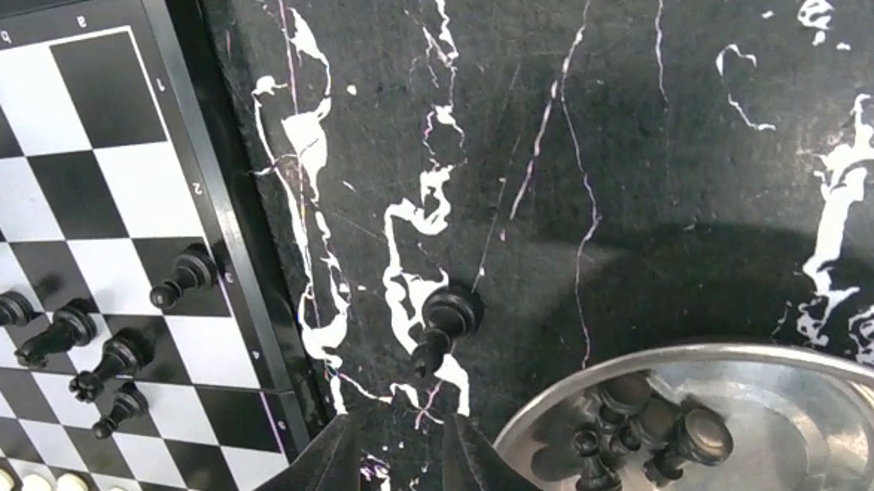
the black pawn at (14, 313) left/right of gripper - Left
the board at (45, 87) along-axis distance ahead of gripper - 11 cm
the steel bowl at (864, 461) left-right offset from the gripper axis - 14 cm to the right
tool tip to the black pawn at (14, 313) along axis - 10 cm
